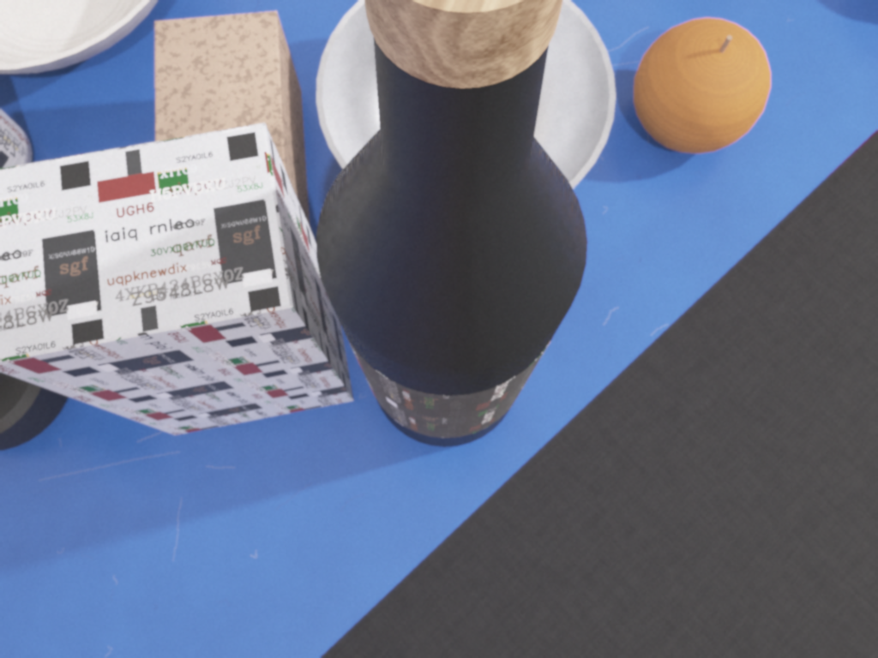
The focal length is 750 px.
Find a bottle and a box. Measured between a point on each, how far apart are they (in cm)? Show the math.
Bottle: pixel (453, 218), depth ≈ 15.7 cm
Box: pixel (168, 284), depth ≈ 22.6 cm
Gap in the image plane ≈ 8.4 cm
Depth gap = 22.6 - 15.7 = 6.9 cm
Total distance = √(gap in the image plane² + depth gap²) = √(8.4² + 6.9²) = 10.9 cm
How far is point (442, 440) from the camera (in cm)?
35.5
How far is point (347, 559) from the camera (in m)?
0.367
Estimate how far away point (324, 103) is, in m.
0.370
